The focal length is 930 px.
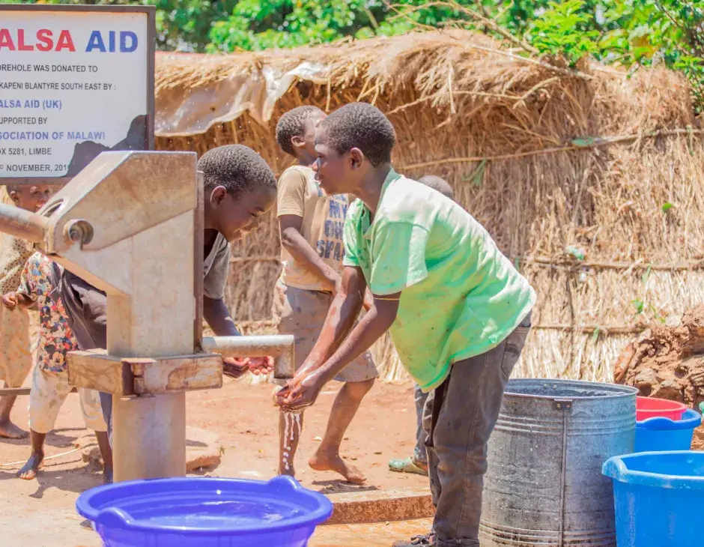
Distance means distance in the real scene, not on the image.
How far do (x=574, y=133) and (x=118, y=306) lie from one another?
17.6ft

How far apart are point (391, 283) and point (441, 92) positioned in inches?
166

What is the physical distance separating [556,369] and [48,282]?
373cm

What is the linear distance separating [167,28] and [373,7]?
361 centimetres

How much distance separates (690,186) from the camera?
656cm

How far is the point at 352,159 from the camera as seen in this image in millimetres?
3000

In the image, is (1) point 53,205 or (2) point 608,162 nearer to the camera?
(1) point 53,205

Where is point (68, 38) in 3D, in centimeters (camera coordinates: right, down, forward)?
(-94, -78, 307)

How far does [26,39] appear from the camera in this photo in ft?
10.2

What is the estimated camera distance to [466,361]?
121 inches

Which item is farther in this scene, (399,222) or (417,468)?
(417,468)

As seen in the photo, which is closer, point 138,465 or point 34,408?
point 138,465

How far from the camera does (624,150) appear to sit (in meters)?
6.75

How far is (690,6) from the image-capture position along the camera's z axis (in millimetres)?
6809

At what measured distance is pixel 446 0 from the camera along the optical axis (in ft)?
42.2

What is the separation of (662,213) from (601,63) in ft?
7.36

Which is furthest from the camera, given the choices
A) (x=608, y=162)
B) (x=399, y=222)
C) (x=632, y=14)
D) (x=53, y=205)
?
(x=632, y=14)

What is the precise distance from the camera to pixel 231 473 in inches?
192

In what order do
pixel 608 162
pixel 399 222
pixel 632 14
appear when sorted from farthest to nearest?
1. pixel 632 14
2. pixel 608 162
3. pixel 399 222

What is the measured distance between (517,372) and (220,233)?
4378 mm

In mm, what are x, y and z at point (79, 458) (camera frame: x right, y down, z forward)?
(-1555, 1052, 5281)

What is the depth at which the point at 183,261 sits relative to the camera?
2121 millimetres

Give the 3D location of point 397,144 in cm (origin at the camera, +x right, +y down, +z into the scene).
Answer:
(38, -107, 773)
